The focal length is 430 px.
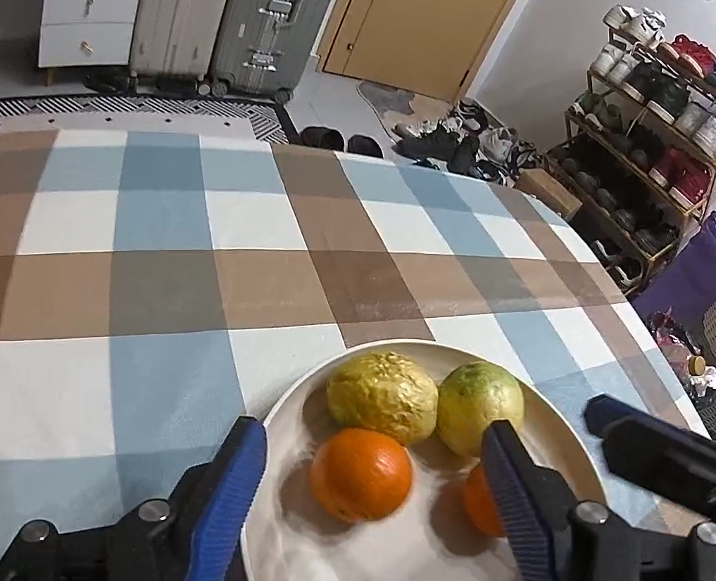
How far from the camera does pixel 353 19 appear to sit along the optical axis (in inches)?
71.76

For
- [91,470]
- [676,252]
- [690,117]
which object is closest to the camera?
[91,470]

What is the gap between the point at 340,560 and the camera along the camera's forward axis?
0.513ft

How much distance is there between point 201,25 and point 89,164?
1.262 m

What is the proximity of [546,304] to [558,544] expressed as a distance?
1.062 feet

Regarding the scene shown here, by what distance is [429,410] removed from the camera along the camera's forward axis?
0.181 m

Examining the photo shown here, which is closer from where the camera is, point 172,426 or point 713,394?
point 172,426

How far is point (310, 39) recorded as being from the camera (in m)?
1.377

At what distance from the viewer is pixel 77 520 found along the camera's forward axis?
0.130 metres

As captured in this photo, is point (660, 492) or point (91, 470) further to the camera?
point (91, 470)

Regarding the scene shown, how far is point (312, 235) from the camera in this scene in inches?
12.08

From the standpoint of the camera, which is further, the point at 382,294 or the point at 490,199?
the point at 490,199

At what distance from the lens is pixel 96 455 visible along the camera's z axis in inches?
6.02

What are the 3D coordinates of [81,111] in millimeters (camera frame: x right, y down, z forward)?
(-887, -584, 1096)

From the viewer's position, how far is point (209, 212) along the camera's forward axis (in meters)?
0.286

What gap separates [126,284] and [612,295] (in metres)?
0.468

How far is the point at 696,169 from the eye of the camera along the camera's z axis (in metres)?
1.110

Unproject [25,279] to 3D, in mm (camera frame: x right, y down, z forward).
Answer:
(-190, -9, 194)

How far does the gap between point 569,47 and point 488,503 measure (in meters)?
2.311

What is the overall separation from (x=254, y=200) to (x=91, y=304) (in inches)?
5.85

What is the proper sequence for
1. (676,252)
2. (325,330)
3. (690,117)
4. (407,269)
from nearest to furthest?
(325,330) → (407,269) → (690,117) → (676,252)

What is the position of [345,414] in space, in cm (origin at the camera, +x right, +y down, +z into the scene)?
(-0.6, 5.3, 18.0)

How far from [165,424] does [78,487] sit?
5.2 cm
